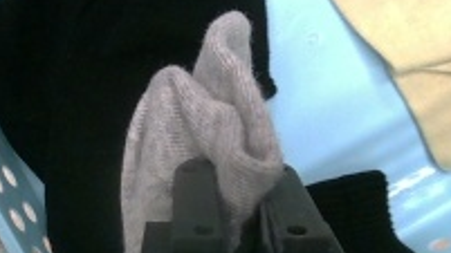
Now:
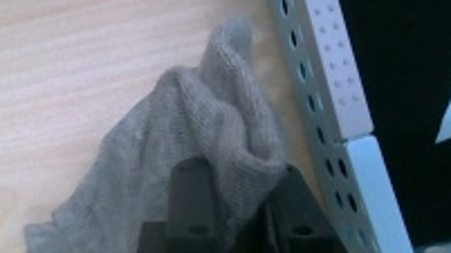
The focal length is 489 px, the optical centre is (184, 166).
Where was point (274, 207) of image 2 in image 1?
on the gripper
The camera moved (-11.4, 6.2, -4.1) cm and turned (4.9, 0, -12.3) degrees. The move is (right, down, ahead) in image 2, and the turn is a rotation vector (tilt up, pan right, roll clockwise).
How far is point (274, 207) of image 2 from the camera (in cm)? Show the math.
In image 1: it moves with the camera, so can't triangulate
Estimated depth ≈ 8.9 cm
